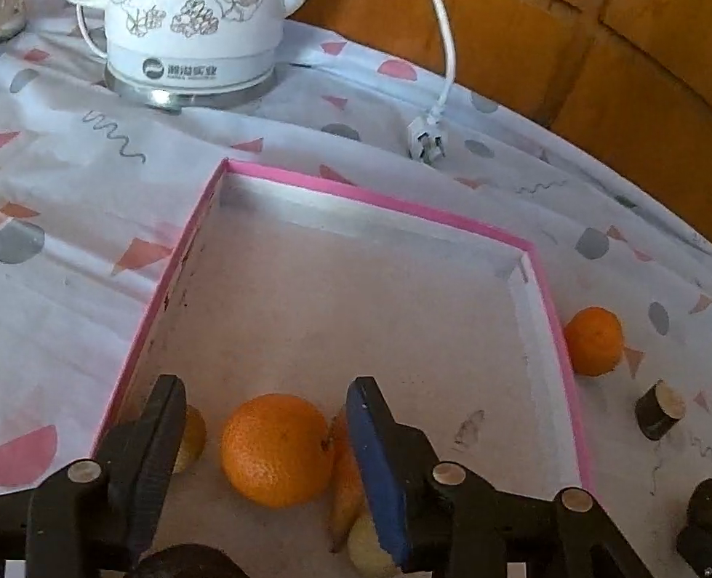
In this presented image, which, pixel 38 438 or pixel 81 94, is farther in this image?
pixel 81 94

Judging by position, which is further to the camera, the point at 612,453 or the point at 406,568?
the point at 612,453

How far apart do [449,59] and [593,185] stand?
0.804 ft

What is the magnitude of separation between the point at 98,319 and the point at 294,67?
321mm

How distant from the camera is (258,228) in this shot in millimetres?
232

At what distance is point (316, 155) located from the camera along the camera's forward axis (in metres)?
0.284

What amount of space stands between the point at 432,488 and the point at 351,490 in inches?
3.18

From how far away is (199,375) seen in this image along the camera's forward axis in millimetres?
170

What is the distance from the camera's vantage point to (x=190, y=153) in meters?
0.250

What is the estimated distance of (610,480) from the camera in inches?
8.12

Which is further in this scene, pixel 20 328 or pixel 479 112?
pixel 479 112

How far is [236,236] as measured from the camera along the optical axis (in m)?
0.224

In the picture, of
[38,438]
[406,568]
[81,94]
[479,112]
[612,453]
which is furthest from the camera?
[479,112]

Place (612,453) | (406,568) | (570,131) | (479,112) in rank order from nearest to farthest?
(406,568) → (612,453) → (479,112) → (570,131)

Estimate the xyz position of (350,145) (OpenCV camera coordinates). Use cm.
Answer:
(-0.2, -9.7, 29.3)

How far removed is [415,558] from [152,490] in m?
0.051

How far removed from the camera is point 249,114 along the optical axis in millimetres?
316

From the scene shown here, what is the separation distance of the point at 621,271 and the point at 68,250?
40.2 cm

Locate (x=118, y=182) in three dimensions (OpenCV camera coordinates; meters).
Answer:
(-0.133, -0.061, 0.224)

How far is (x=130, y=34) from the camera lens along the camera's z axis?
9.97 inches

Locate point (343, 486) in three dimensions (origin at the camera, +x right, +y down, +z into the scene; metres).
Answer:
(-0.002, 0.071, 0.150)

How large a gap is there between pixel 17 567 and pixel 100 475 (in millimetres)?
98

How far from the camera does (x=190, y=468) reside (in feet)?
0.473
